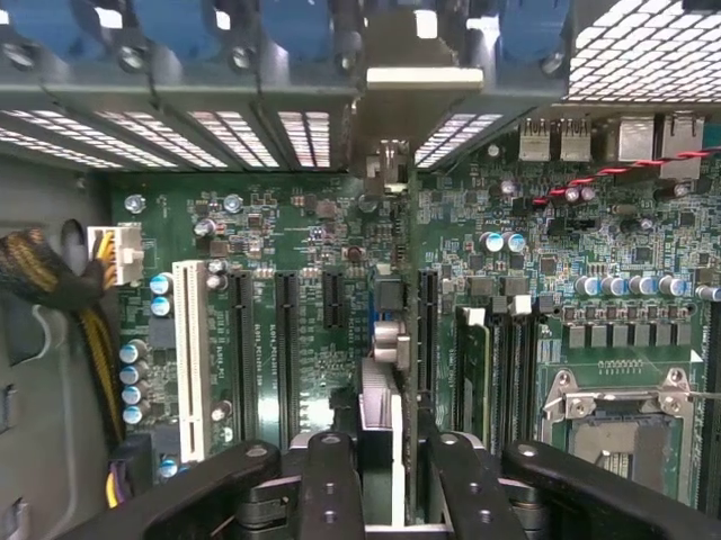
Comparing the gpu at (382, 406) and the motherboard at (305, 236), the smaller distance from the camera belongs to the gpu.
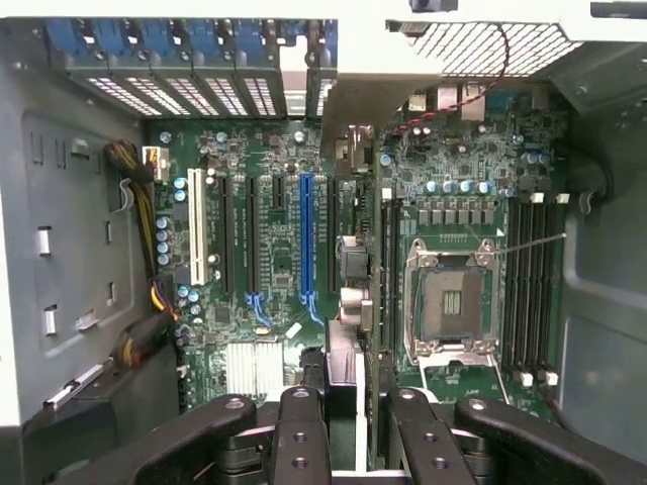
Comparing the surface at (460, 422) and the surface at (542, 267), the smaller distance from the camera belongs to the surface at (460, 422).
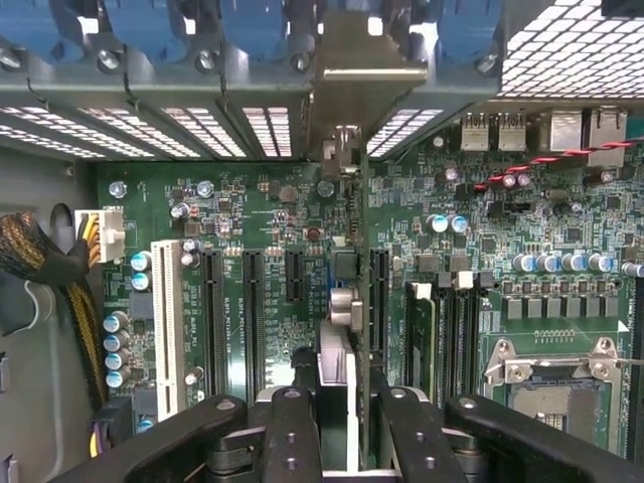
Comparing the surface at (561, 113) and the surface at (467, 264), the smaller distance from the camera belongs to the surface at (561, 113).
